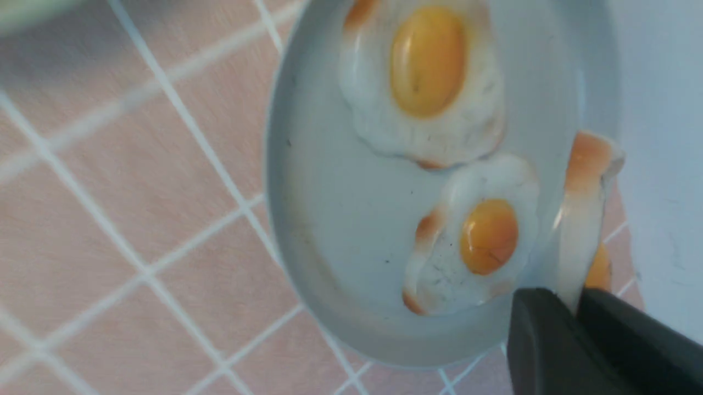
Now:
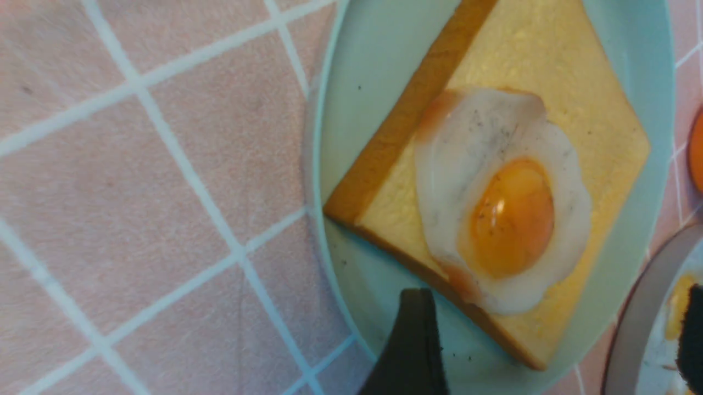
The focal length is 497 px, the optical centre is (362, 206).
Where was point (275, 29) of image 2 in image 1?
moved
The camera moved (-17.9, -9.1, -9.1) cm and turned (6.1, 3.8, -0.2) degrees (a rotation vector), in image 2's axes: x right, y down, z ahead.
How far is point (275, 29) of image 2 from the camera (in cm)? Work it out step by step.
Same point in image 1: it moved, so can't triangulate
Depth: about 14.2 cm
